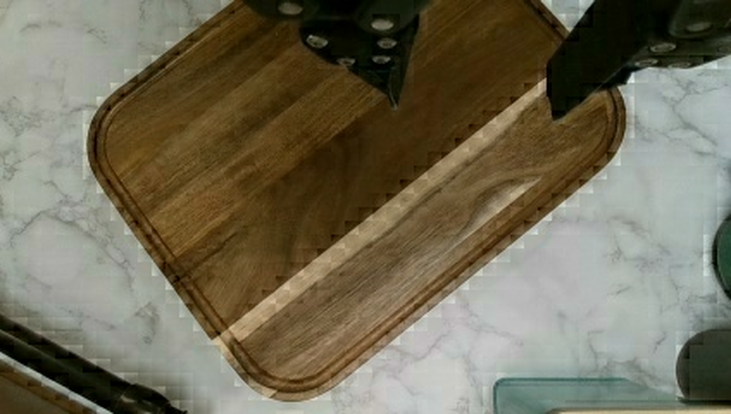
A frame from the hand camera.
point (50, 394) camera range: 43 cm
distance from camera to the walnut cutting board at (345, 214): 44 cm
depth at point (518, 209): 44 cm
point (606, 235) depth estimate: 45 cm
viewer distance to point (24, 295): 45 cm
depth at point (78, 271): 46 cm
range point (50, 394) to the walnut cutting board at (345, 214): 28 cm
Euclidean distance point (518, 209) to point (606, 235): 8 cm
